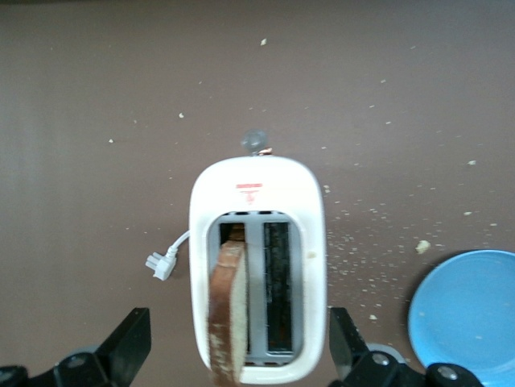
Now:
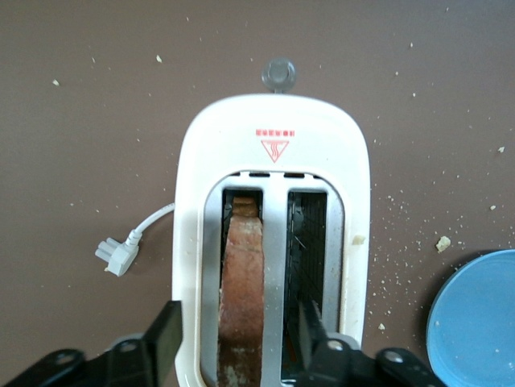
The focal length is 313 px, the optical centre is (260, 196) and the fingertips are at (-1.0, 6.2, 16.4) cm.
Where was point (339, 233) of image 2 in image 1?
[299, 250]
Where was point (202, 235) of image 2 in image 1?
[206, 255]
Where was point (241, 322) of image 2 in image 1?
[217, 310]
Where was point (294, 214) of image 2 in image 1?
[272, 237]
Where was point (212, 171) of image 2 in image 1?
[211, 213]
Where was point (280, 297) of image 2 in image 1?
[261, 296]
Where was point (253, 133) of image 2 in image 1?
[235, 187]
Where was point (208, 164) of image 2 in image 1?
[207, 209]
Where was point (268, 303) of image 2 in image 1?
[254, 299]
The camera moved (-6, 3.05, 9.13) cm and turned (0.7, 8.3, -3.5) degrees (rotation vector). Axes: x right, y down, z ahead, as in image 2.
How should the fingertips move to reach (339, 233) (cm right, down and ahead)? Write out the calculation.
In image 1: (299, 250)
Lens distortion: small
Without the rotation = (299, 250) rotated by (-0.7, -8.3, 3.5) degrees = (250, 254)
Shift in x = 250 - 339 = -89 px
Pixels from centre = 250 - 260 = -10 px
Depth = (focal length * move right - pixels from centre * move ahead) / shift = (313 * (-6) - (-10) * 9.13) / (-89) = (-1878 - (-91.3)) / (-89) = -1786.7 / (-89) = 20.1 cm
Right of the camera = (x - centre x) * depth / focal length = (339 - 260) * 20.1 / 313 = 5.1 cm
Down from the camera = (y - centre y) * depth / focal length = (233 - 196) * 20.1 / 313 = 2.4 cm
From the fingertips = (right, down, depth) - fingertips = (5.1, 2.4, 20.1) - (-1.0, 6.2, 16.4) = (6.1, -3.8, 3.7) cm
Between the fingers? no
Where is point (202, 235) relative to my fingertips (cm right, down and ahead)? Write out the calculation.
In image 1: (206, 255)
Lens distortion: small
Without the rotation = (206, 255) rotated by (-0.7, -8.3, 3.5) degrees = (154, 256)
Shift in x = 154 - 202 = -48 px
Pixels from centre = 154 - 260 = -106 px
Depth = (focal length * move right - pixels from centre * move ahead) / shift = (313 * (-6) - (-106) * 9.13) / (-48) = (-1878 - (-967.78)) / (-48) = -910.22 / (-48) = 19.0 cm
Right of the camera = (x - centre x) * depth / focal length = (202 - 260) * 19.0 / 313 = -3.5 cm
Down from the camera = (y - centre y) * depth / focal length = (235 - 196) * 19.0 / 313 = 2.4 cm
From the fingertips = (right, down, depth) - fingertips = (-3.5, 2.4, 19.0) - (-1.0, 6.2, 16.4) = (-2.5, -3.8, 2.6) cm
Between the fingers? no
